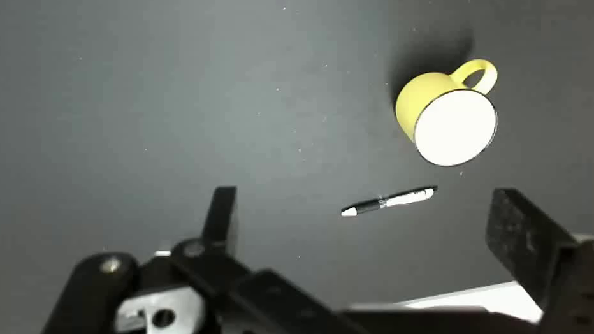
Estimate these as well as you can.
- How far is the slim pen seen at (x=391, y=200) from me, looking through this camera? No need to be exact. Tell me briefly.
- 67 cm from the camera.
- How do the spot at (x=580, y=47) and the spot at (x=433, y=287) compare, which is closer to the camera? Tell me briefly.
- The spot at (x=580, y=47), I think.
- Say which is nearer to the lens: the spot at (x=401, y=276) or the spot at (x=210, y=146). Tell me briefly.
- Closer: the spot at (x=210, y=146)
